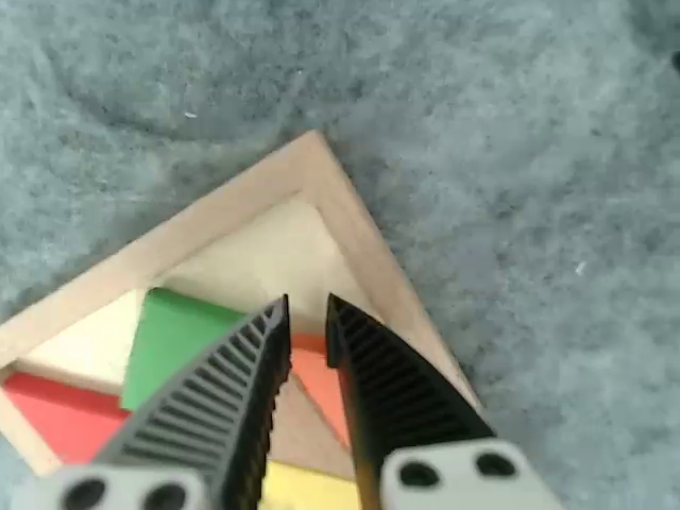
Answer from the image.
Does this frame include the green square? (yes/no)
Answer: yes
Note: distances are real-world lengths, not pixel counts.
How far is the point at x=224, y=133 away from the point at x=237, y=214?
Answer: 2.1 cm
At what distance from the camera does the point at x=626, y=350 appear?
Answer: 12.9 cm
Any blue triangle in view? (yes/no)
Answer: no
